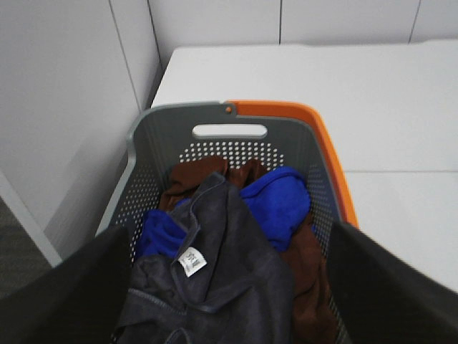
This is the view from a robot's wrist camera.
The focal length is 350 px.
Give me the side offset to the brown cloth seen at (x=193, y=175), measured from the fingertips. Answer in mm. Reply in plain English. The left/right gap between the gripper fingers and the brown cloth seen at (x=193, y=175) measures 48 mm to the left.
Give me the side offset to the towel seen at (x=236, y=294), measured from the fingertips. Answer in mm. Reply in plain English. The left/right gap between the gripper fingers and the towel seen at (x=236, y=294) measures 12 mm to the right.
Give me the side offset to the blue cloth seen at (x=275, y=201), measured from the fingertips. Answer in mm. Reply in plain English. The left/right gap between the gripper fingers and the blue cloth seen at (x=275, y=201) measures 73 mm to the right.
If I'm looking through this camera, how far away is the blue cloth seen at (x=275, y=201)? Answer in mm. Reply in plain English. From the viewpoint of this photo, the blue cloth seen at (x=275, y=201) is 498 mm away.
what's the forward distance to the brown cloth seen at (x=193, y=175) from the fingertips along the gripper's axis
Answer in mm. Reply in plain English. The gripper's remaining advance to be level with the brown cloth seen at (x=193, y=175) is 409 mm.
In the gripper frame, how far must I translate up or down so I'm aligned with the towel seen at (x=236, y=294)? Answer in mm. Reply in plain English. In the wrist view, the vertical jog that puts the tool tip in line with the towel seen at (x=236, y=294) is 193 mm down.
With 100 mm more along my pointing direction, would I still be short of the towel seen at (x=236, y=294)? Yes.
